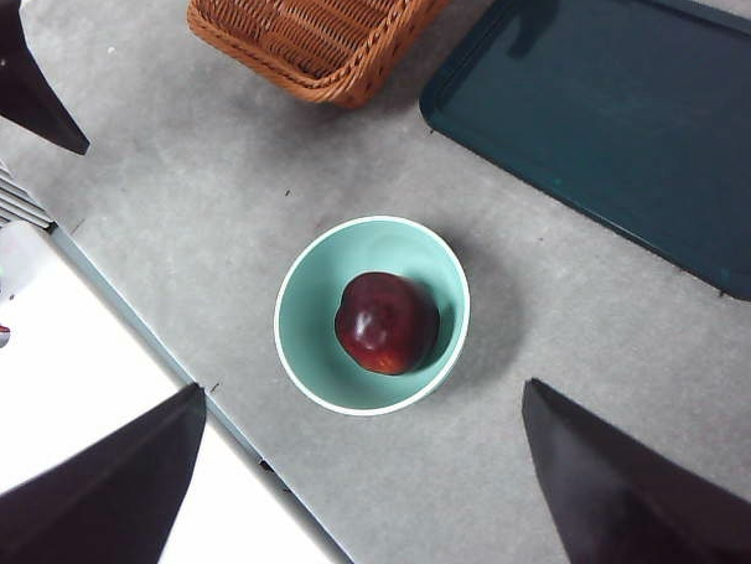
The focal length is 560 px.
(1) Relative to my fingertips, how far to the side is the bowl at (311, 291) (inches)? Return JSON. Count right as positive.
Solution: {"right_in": -1.3}
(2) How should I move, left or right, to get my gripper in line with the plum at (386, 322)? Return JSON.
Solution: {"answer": "right"}
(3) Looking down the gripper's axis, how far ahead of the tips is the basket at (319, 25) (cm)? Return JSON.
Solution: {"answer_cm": 41.5}
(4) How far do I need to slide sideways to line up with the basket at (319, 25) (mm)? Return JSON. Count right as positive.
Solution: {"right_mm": -38}
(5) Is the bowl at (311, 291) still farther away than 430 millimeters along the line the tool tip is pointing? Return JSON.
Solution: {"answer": false}
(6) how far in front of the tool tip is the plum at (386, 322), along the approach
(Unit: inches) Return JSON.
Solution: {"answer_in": 7.0}
